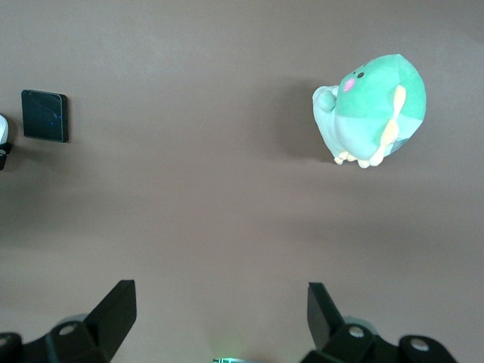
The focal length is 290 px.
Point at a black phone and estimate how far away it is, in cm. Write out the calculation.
Location: (44, 109)
Opposite edges: (43, 91), (45, 139)
Apparent span = √((45 − 43)² + (139 − 91)²) = 48 px
Real span ≈ 8.3 cm
Depth = focal length × real span ÷ apparent span = 290 × 8.3 ÷ 48 = 50.1 cm
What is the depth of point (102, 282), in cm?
61.5
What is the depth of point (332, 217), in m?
0.56
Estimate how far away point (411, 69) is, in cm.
33.7
